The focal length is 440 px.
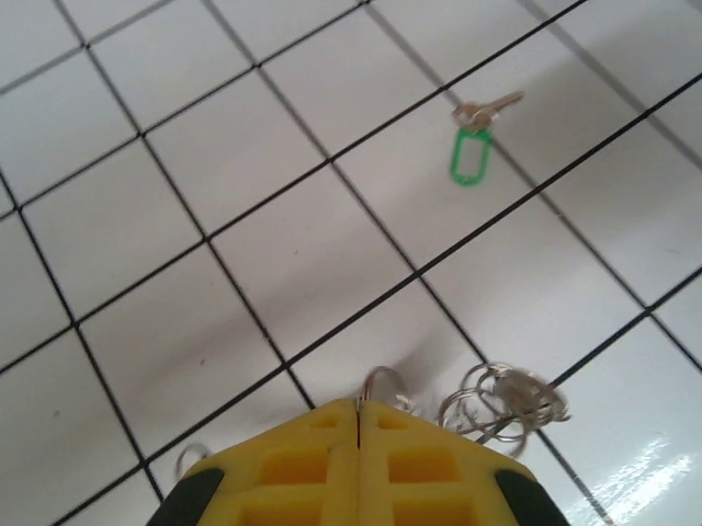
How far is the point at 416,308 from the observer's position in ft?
0.885

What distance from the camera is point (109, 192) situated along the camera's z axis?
30.3cm

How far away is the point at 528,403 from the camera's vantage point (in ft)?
0.782

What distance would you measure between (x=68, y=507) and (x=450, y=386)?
0.232 metres

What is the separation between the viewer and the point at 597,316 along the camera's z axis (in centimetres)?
26.3

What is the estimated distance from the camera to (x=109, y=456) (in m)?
0.254

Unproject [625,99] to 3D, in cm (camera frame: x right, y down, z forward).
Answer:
(19.6, -11.8, 30.3)

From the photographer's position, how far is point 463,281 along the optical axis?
10.75 inches

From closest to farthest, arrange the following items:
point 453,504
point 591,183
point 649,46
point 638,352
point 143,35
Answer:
point 453,504
point 638,352
point 591,183
point 649,46
point 143,35

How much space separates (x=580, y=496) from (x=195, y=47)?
398 mm

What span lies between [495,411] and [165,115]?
30.2 cm

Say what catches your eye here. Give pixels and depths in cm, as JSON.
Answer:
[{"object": "key", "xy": [472, 148], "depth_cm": 29.8}]

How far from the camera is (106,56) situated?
337 millimetres

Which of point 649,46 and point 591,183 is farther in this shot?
point 649,46

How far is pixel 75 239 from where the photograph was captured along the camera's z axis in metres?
0.294

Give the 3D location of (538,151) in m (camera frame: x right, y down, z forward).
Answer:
(0.129, -0.078, 0.295)

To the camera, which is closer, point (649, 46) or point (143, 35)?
point (649, 46)

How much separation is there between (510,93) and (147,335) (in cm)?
29.8
